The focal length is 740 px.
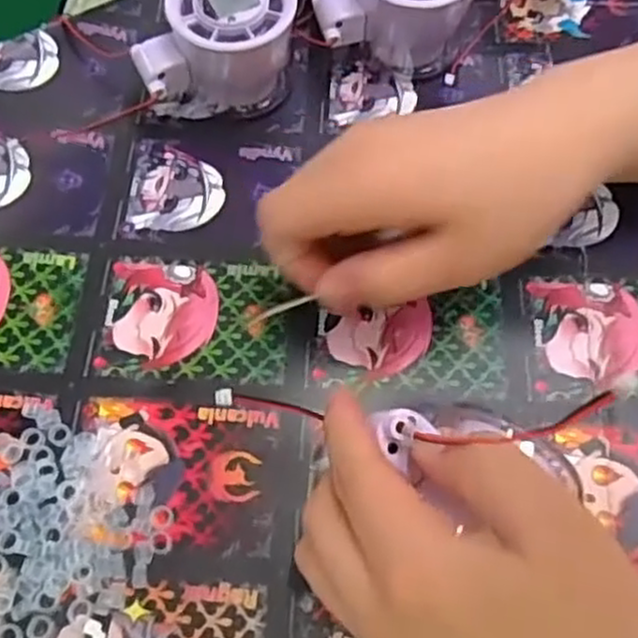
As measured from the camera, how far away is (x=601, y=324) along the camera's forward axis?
32.2 centimetres

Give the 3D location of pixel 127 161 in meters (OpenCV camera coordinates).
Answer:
(-0.094, -0.077, 0.357)

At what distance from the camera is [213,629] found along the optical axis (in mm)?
273

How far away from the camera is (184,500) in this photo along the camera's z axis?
29.2cm

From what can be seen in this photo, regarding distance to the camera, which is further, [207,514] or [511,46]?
[511,46]

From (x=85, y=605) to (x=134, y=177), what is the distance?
0.621 feet

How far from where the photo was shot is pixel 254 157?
360 millimetres

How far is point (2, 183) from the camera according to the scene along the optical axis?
340 millimetres

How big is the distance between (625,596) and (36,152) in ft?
0.99

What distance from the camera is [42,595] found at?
271 millimetres

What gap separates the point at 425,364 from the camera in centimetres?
31.4

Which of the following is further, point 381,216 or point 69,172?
point 69,172

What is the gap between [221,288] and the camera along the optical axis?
329 mm

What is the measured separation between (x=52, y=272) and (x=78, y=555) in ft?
0.41

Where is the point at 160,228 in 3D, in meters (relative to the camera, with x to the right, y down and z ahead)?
(-0.074, -0.043, 0.342)

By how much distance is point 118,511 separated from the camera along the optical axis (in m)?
0.28

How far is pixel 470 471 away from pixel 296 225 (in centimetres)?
10.3

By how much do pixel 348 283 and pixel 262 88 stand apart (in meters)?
0.14

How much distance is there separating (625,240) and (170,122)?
0.23 meters

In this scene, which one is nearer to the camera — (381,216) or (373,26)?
(381,216)

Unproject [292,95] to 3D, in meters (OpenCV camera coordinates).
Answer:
(-0.014, -0.116, 0.375)

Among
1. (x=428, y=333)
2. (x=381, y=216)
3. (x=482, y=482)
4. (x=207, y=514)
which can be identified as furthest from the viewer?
(x=428, y=333)

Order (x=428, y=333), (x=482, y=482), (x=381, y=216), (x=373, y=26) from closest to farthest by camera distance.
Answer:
(x=482, y=482) < (x=381, y=216) < (x=428, y=333) < (x=373, y=26)
